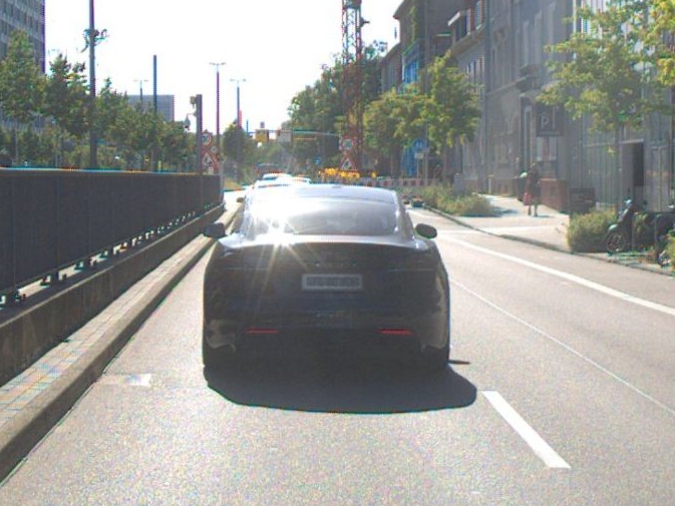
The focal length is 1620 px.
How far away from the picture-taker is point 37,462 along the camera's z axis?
874cm

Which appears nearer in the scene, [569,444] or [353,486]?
[353,486]

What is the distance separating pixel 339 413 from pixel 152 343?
473 cm

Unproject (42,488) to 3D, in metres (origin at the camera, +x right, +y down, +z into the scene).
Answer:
(-1.46, 1.11, 8.07)

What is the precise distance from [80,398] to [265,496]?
10.7 ft

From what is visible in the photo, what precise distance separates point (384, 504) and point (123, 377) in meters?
5.24

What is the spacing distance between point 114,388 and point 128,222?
9.53 m

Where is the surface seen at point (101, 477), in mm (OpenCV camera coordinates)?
(-1216, 1103, 8407)

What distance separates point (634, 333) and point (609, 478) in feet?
26.7

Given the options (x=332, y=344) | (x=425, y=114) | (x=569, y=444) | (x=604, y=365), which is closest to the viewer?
(x=569, y=444)

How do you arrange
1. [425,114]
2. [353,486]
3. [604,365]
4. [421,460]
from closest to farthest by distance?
1. [353,486]
2. [421,460]
3. [604,365]
4. [425,114]

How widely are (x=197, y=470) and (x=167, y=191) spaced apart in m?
20.6

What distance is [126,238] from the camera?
69.9 ft

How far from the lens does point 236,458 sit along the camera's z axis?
899 cm

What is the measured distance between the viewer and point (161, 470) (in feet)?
28.6

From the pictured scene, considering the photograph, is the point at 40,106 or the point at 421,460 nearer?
the point at 421,460

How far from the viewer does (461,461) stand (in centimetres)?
895

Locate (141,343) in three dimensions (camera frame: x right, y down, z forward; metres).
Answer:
(-1.83, 0.80, 15.15)

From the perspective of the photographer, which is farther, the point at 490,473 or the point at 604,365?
the point at 604,365

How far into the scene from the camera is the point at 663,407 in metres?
11.2

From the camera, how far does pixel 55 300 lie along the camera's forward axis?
13.2m

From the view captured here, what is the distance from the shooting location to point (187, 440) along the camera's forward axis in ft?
31.8

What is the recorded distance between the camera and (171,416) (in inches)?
420
